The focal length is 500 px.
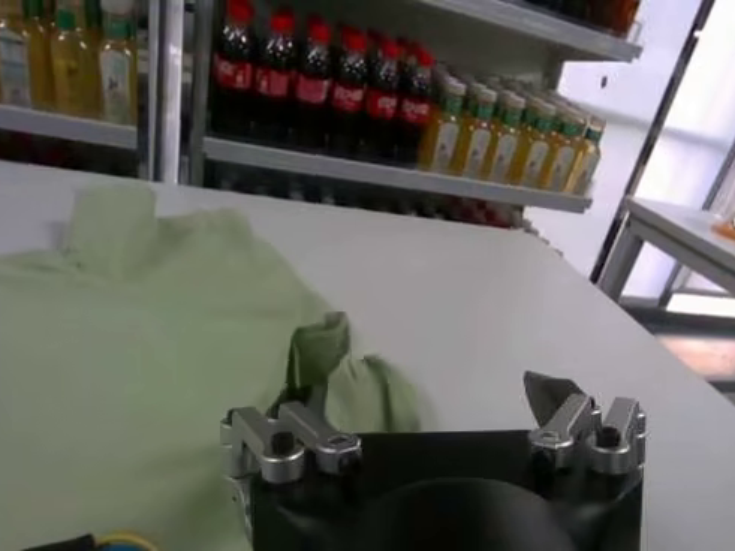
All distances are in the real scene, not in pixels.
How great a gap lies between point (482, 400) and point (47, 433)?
0.225 metres

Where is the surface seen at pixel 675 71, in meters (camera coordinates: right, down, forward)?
(0.634, -0.421, 0.961)

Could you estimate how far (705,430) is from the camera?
0.315 meters

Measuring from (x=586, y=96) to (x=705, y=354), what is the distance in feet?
4.431

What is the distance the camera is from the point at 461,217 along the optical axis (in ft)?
4.113

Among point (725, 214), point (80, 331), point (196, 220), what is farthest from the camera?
point (725, 214)

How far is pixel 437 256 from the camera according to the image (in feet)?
1.650

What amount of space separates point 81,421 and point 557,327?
1.125ft

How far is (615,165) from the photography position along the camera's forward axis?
173.9 cm

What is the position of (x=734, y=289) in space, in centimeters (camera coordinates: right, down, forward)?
(61.6, 2.4, 77.1)

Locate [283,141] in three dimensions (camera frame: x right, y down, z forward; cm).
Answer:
(-16.3, -26.4, 100.4)

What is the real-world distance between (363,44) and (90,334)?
32.81 inches

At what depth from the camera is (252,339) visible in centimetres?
31.6

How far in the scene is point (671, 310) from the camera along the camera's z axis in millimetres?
2323

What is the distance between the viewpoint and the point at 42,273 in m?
0.338

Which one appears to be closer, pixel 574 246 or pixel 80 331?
pixel 80 331

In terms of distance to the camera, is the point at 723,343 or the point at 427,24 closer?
the point at 427,24

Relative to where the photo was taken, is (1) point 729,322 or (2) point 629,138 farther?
(1) point 729,322

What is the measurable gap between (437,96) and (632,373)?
0.806m

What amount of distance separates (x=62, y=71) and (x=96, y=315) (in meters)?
0.770

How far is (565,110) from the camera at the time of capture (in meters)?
1.088

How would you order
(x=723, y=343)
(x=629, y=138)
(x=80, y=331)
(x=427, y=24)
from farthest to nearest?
(x=723, y=343) > (x=629, y=138) > (x=427, y=24) > (x=80, y=331)

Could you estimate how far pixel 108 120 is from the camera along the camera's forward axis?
919 mm
